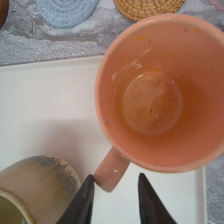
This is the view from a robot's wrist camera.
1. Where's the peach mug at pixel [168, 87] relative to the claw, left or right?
right
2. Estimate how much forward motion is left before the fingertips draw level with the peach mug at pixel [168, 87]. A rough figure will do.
9 cm
